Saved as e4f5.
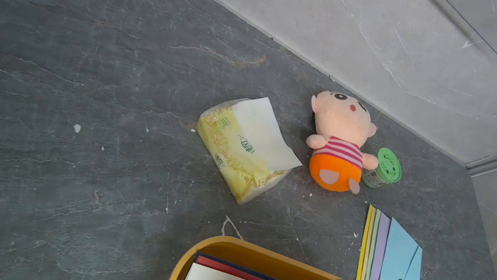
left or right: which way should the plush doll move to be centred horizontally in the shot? left
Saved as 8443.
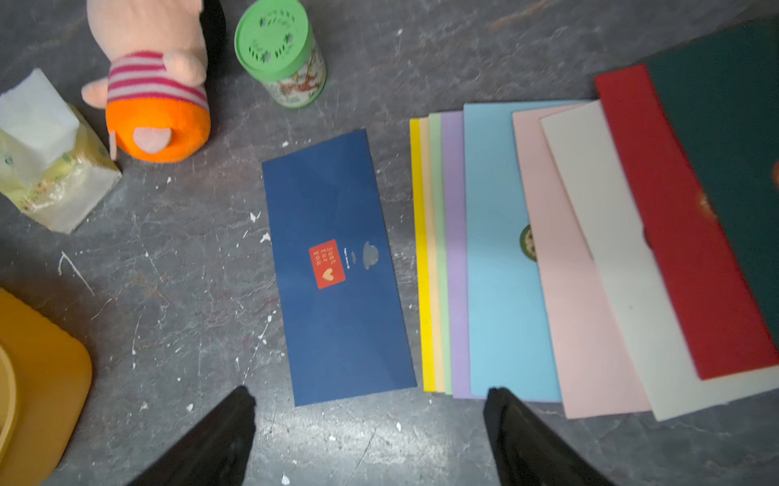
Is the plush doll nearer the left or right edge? left
